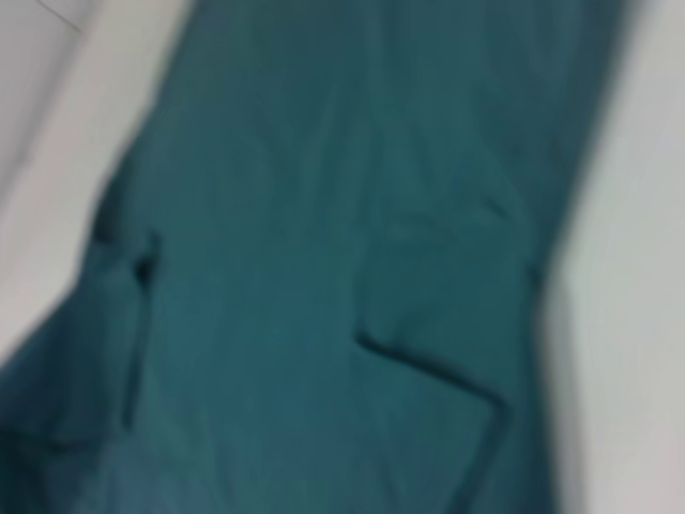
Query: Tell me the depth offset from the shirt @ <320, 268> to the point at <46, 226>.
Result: The point at <46, 226> is farther by 30.9 cm.
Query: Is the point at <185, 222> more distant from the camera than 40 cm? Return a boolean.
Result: True
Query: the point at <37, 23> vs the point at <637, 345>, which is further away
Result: It would be the point at <37, 23>.
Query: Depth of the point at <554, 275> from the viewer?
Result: The depth is 30.6 cm.
